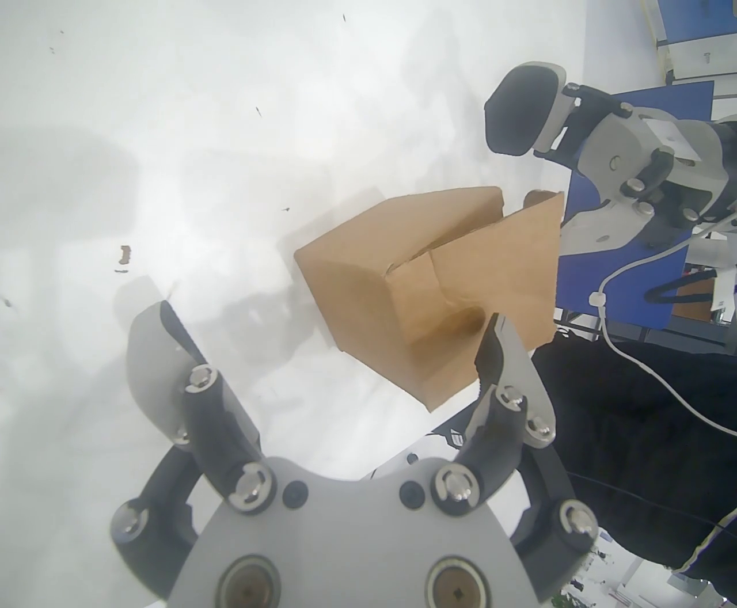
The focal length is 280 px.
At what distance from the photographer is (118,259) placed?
110 mm

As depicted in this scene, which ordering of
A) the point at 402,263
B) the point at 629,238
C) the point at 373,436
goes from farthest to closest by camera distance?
the point at 373,436 → the point at 629,238 → the point at 402,263

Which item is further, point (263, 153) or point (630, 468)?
point (630, 468)

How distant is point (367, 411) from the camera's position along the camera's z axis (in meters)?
0.23

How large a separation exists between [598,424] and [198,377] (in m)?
0.74

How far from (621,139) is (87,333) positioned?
0.929 ft

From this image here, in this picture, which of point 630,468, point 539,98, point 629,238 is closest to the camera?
point 629,238

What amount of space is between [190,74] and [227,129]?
0.96 inches

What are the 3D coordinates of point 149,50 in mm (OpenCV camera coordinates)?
(-83, -100, 99)

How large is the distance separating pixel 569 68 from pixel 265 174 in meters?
0.43

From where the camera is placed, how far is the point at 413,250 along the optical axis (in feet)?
0.33

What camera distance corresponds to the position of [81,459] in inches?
4.53

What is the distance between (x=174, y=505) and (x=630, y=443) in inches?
28.65

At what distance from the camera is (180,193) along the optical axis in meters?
0.12

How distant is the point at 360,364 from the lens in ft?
0.69

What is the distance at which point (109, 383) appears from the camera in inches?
4.62

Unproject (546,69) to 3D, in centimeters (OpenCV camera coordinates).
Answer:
(11.3, -14.1, 15.3)

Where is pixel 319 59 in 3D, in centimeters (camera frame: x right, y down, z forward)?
(-2.0, -13.0, 14.0)

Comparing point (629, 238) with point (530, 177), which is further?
point (530, 177)

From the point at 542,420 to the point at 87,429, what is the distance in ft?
0.59

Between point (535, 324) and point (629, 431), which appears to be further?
point (629, 431)

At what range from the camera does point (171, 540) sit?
0.06 m

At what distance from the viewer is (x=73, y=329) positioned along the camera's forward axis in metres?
0.11
